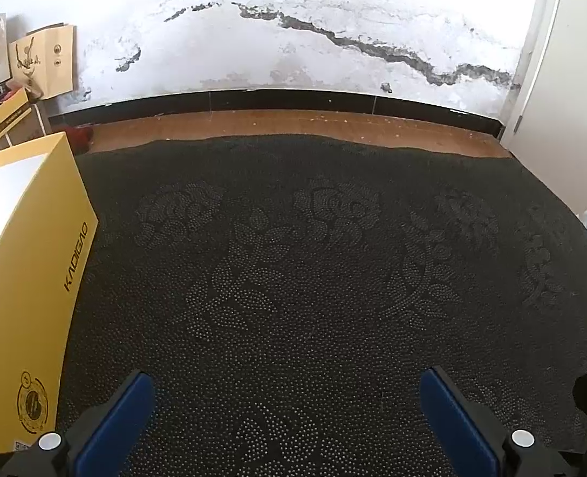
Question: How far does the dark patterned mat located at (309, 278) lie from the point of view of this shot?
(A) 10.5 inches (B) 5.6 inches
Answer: A

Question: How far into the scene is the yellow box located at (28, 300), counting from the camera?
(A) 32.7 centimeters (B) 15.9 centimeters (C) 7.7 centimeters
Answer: B

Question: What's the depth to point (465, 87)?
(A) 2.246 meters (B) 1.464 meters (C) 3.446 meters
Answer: B

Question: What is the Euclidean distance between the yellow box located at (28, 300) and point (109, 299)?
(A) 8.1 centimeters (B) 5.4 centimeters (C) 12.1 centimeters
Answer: A

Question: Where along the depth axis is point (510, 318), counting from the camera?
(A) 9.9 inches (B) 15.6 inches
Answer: A

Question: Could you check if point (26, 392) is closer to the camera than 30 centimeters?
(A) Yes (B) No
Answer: A

